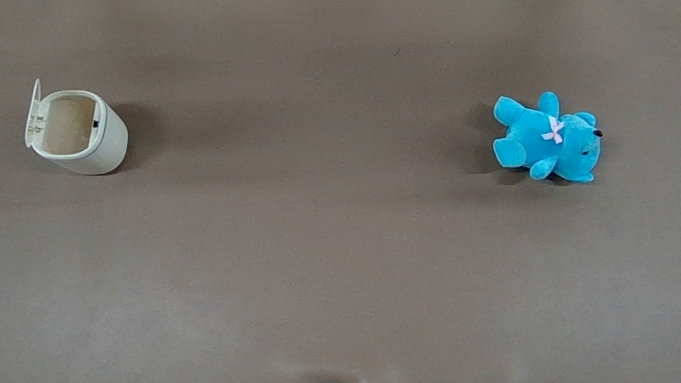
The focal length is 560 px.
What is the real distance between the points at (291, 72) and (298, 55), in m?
0.043
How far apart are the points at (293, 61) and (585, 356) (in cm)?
77.7
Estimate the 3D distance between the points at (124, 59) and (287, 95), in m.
0.363
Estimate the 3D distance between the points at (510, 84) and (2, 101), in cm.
105.5
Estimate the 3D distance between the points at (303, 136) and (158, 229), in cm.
33.2
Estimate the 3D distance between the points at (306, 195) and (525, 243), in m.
0.418
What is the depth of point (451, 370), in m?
0.975
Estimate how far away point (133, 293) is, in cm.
103.2
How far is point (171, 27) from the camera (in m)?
1.231
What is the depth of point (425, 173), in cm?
109.9
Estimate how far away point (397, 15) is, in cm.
123.0
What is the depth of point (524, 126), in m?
1.050
